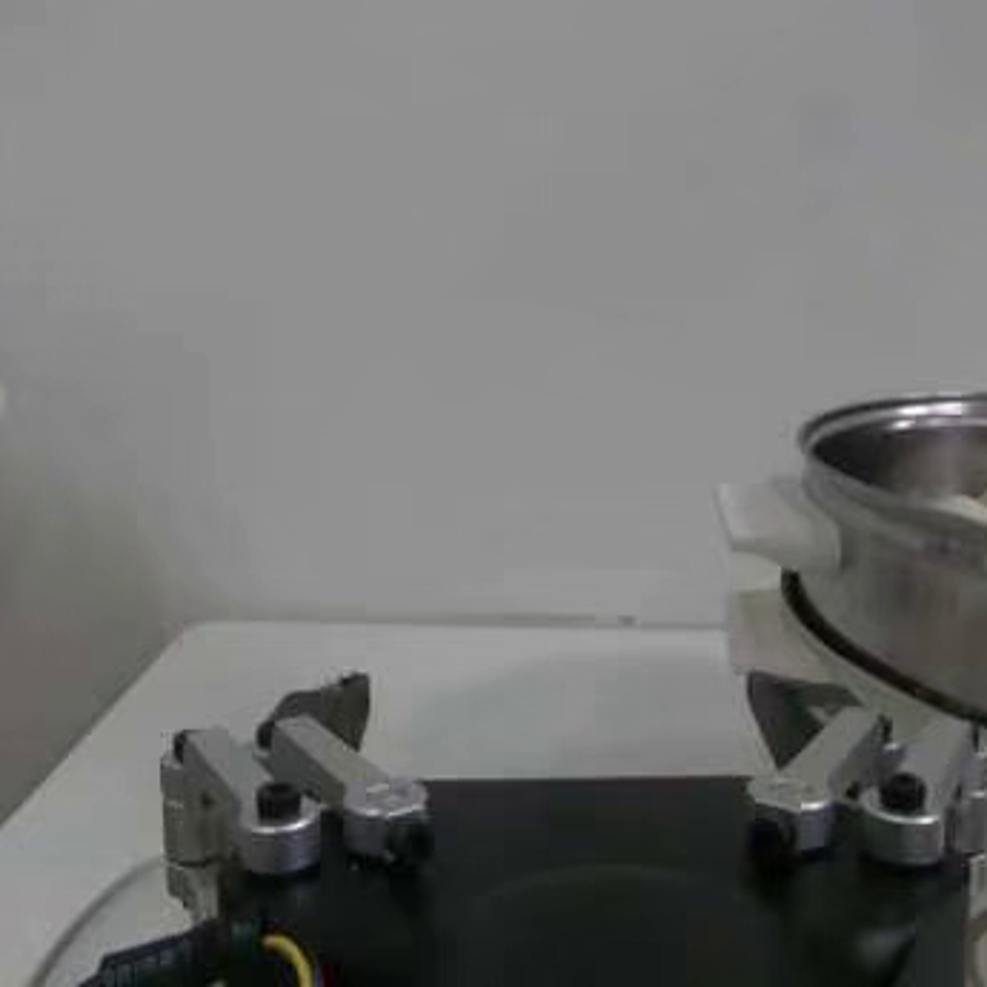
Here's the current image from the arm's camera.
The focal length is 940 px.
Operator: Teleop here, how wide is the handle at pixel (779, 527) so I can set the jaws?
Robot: Measured across, the handle at pixel (779, 527) comes to 0.044 meters.
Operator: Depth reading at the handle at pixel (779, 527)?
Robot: The range from the camera to the handle at pixel (779, 527) is 0.393 meters.
